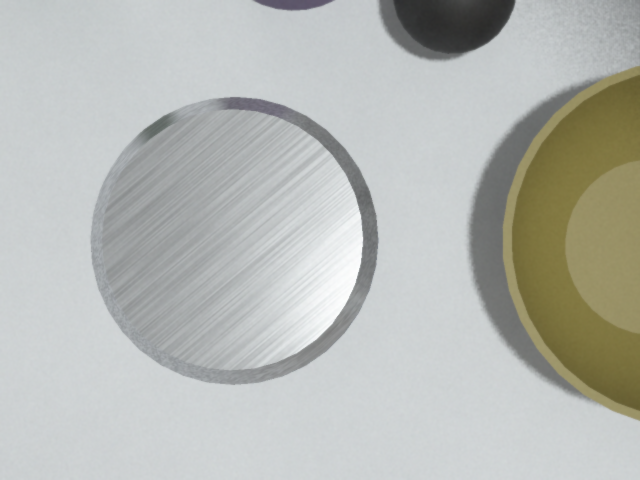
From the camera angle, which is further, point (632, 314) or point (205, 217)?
point (632, 314)

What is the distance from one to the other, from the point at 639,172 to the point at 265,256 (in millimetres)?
169

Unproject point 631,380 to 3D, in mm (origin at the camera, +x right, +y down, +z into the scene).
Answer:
(107, 48, 324)

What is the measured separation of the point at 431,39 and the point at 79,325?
0.163 m

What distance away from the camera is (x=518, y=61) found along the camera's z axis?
35.1cm

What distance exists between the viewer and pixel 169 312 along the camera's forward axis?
239 mm

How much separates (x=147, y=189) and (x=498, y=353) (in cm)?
16.1

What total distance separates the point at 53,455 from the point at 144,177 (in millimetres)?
152

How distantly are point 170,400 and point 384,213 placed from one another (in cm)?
10.4

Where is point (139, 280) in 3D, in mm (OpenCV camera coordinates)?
(-46, 10, 239)

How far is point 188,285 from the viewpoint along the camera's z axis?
23.9 centimetres

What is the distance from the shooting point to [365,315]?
347 millimetres

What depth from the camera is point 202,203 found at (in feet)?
0.787

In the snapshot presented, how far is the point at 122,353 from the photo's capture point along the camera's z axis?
0.348 m

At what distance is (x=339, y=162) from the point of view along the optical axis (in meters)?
0.240

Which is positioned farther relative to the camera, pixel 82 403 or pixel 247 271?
pixel 82 403

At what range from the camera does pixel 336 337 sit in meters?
0.241

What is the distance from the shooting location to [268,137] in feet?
0.789

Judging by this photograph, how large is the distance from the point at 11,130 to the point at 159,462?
0.442 feet

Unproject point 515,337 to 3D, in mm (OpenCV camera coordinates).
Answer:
(71, 36, 346)
